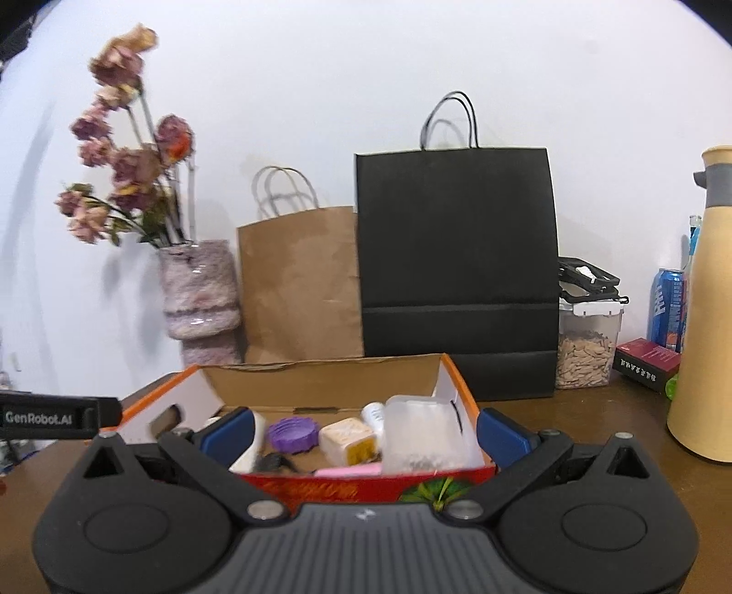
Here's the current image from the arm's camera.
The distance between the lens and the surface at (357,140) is 48.6 centimeters.
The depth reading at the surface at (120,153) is 33.1 centimeters.
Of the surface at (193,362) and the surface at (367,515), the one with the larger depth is the surface at (193,362).
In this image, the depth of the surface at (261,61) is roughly 47.0 centimeters.
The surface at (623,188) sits 42.1 centimeters from the camera.
